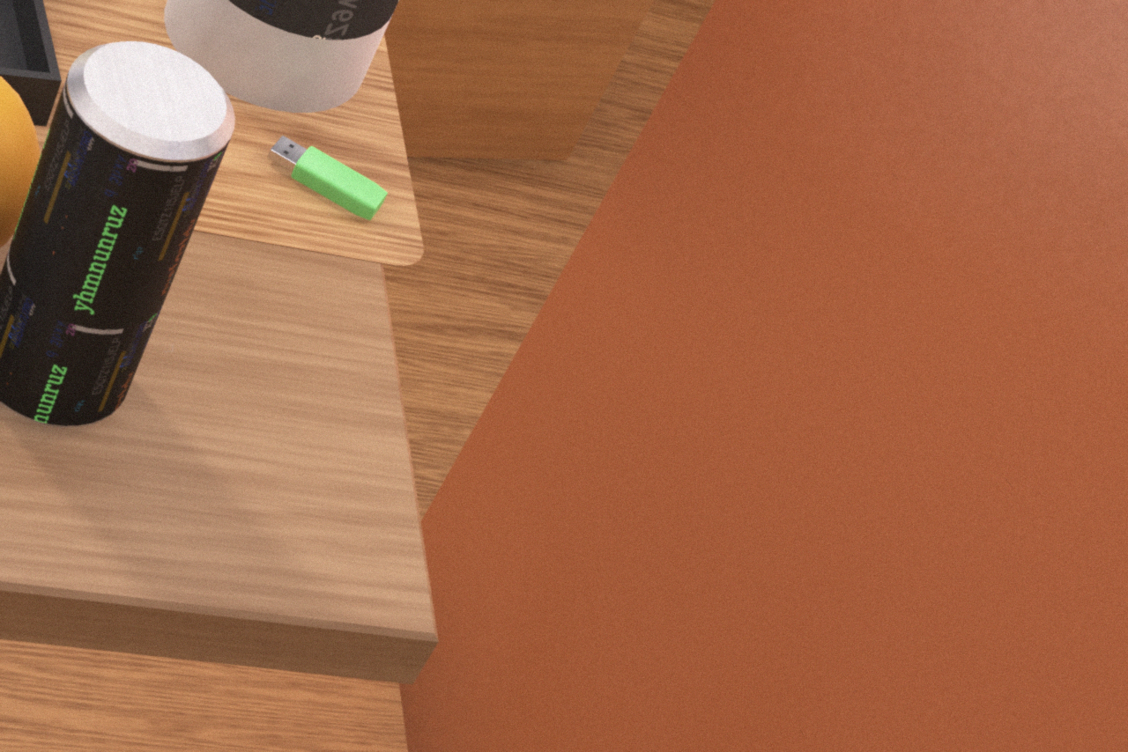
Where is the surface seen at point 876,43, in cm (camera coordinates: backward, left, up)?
(-125.6, -17.2, 18.3)

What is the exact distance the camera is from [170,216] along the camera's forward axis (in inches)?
27.96

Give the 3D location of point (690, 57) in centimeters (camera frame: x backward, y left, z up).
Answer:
(-147.6, -8.2, 20.6)

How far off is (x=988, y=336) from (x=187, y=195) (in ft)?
1.699

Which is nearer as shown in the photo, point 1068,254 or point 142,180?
point 142,180

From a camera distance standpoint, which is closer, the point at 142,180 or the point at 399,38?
the point at 142,180

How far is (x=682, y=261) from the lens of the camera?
1.439 meters

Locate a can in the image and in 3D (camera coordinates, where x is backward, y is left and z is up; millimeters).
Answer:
(106,228), at (-707, 142, 46)

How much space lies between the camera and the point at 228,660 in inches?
30.32

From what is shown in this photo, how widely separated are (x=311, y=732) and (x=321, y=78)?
88.9 centimetres

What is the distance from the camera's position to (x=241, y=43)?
0.914 meters

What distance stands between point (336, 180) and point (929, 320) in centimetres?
37.9

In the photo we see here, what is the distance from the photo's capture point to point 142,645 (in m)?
0.756

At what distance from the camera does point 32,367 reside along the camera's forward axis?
75.1 centimetres

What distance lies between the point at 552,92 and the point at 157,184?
1.569 m

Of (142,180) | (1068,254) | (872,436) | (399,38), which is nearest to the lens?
(142,180)

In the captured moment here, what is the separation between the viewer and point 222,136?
704 mm

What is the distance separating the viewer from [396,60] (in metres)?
2.124
